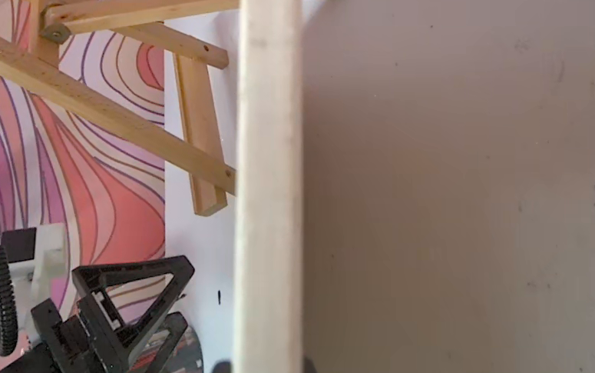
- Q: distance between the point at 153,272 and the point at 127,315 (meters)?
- 0.031 m
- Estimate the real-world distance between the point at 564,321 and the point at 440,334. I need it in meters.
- 0.076 m
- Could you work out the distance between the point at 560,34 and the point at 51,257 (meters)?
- 0.364 m
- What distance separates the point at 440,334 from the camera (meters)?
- 0.317 m
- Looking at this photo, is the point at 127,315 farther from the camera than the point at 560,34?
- Yes
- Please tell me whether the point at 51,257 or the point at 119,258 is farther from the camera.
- The point at 119,258
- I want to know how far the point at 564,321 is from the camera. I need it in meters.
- 0.257 m
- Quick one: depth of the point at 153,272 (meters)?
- 0.372 m
